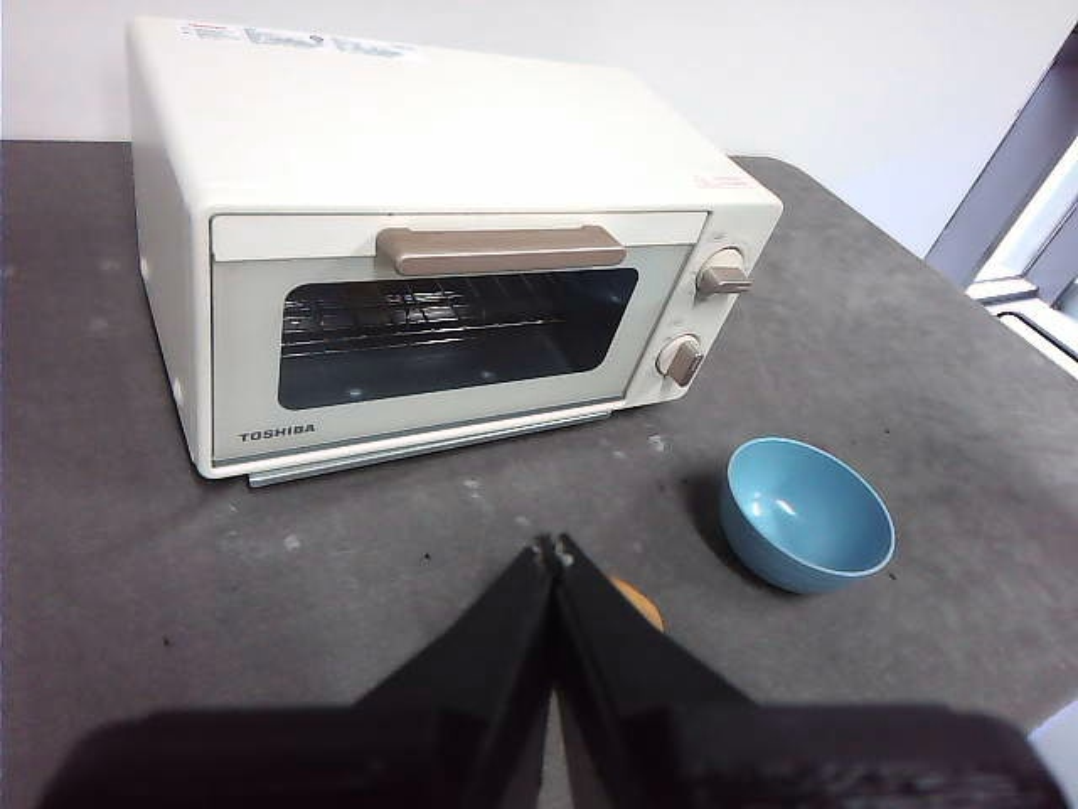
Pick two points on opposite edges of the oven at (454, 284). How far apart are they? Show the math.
Real span ≈ 27.3 cm
Edges: (454, 51), (454, 445)
Span in pixels = 445 − 51 = 394 px
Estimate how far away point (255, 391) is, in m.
0.413
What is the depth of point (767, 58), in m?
1.061
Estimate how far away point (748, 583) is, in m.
0.528
